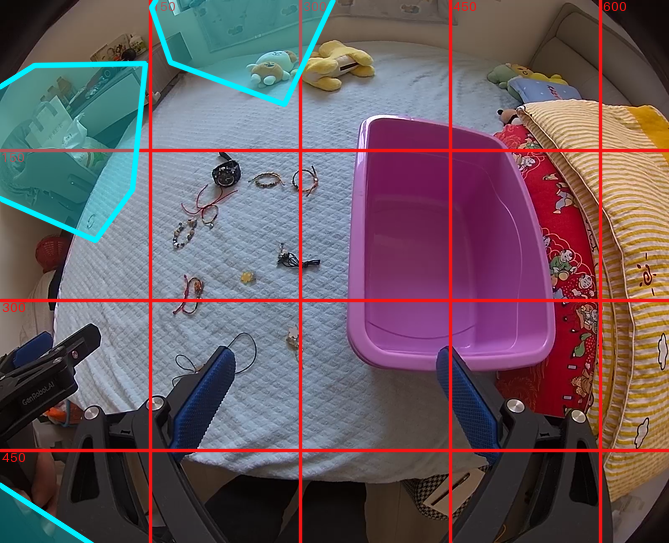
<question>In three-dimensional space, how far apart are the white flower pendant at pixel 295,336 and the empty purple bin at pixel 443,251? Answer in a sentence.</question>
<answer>The vector from the white flower pendant at pixel 295,336 to the empty purple bin at pixel 443,251 has a length of 31.4 cm.</answer>
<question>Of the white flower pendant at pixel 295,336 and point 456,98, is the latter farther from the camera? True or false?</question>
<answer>True.</answer>
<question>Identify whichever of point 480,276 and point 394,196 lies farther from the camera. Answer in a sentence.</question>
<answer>Comparing point 394,196 and point 480,276, the more distant object is point 394,196.</answer>
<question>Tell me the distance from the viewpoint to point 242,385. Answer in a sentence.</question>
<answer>Point 242,385 has a depth from the camera of 40.0 cm.</answer>
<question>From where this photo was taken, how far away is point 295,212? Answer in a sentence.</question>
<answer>In camera coordinates, point 295,212 has a depth of 49.5 cm.</answer>
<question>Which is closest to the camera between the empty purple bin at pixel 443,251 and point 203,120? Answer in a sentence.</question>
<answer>The empty purple bin at pixel 443,251 and point 203,120 differ in depth, and the closer of them is the empty purple bin at pixel 443,251.</answer>
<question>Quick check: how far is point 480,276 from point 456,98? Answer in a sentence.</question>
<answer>Measured point to point, point 480,276 and point 456,98 are 63.5 cm apart.</answer>
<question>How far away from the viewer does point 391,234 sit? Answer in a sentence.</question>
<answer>In this image, the depth of point 391,234 is roughly 47.1 cm.</answer>
